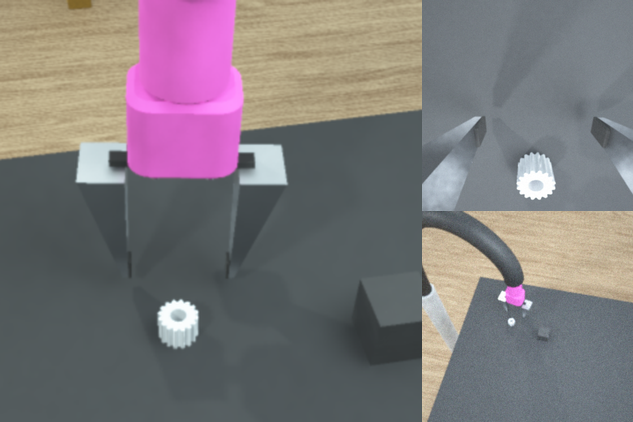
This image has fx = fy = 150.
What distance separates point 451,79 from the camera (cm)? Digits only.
9.6
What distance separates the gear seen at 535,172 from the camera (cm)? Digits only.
10.1
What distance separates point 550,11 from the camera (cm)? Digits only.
8.3
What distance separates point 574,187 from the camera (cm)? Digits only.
13.1
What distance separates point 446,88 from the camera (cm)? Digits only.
9.8
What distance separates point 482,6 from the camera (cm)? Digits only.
8.2
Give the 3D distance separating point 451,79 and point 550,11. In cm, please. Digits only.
7.4
